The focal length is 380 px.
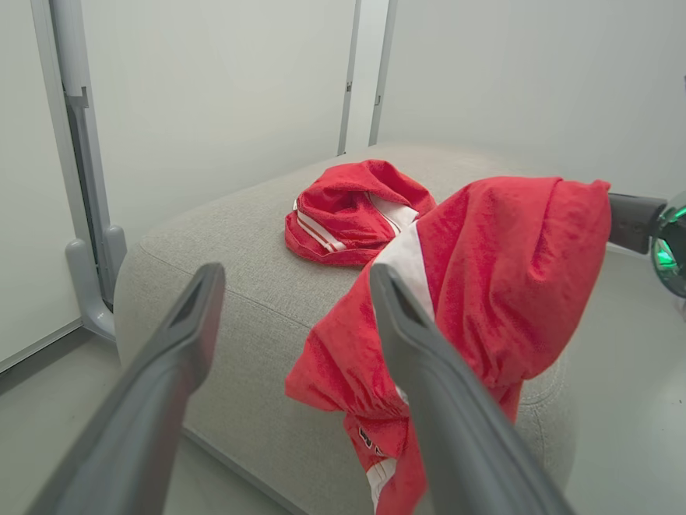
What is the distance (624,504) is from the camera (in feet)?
1.940

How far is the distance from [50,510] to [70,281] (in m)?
0.775

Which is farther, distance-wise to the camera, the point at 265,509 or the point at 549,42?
the point at 549,42

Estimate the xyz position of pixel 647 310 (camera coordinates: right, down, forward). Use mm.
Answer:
(833, 145, 1094)

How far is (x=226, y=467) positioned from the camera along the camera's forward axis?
0.570 meters

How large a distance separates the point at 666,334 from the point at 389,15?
1.230 metres

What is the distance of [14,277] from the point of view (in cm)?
56.7

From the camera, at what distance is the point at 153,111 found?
2.348ft

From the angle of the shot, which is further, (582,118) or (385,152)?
(582,118)

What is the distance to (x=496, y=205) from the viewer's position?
20.8cm

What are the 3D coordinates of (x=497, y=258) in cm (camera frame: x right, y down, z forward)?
(7.9, 0.0, 20.2)

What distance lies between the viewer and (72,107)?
0.579 metres

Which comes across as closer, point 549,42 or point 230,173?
point 230,173

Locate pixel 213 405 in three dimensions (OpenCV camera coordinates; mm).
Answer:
(-149, 172, 433)

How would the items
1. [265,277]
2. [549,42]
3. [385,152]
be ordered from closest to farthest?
[265,277] → [385,152] → [549,42]

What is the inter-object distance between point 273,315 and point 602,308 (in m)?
1.035

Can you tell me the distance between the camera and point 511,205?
20.1 cm

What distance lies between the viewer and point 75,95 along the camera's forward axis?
0.573 meters

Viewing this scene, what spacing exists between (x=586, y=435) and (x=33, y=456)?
0.902 m

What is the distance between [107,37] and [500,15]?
3.503ft

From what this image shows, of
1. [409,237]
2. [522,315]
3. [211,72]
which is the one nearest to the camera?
[522,315]

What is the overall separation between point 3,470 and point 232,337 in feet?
1.535

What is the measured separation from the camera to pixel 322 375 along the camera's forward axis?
10.04 inches
